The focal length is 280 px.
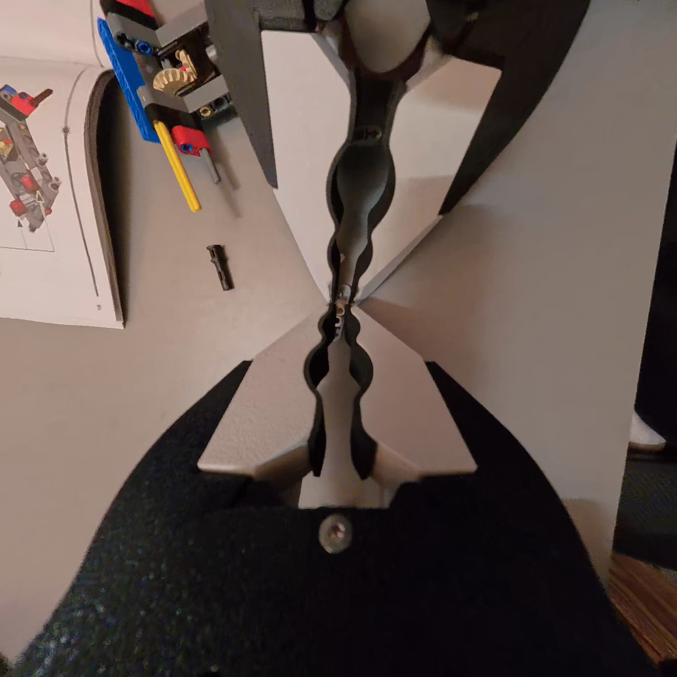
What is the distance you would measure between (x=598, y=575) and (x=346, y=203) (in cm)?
27.8

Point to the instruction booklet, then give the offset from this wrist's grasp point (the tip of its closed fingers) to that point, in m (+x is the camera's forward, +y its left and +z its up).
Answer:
(47,219), offset (-0.015, 0.141, 0.043)

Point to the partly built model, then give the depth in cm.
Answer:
[161, 84], 12.7 cm

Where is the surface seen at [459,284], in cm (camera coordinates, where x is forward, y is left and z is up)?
(15.8, -6.7, 3.0)

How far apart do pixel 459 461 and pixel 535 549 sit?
19mm

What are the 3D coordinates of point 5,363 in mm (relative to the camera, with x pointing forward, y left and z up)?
(164, 192, -14)

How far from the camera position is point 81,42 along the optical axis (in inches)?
5.46

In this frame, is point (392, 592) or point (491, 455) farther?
point (491, 455)

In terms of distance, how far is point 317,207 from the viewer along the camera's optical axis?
4.22 inches

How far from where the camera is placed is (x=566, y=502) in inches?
6.92

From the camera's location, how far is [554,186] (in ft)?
0.492

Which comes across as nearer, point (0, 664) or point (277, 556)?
point (277, 556)

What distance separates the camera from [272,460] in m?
0.066

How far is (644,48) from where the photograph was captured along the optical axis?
0.140m

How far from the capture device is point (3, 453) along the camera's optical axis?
17.2cm

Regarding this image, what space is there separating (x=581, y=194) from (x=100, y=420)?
29.9cm

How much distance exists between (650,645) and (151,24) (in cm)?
94.5

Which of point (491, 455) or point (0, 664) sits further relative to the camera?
point (0, 664)

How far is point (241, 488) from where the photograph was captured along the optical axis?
6.1 centimetres
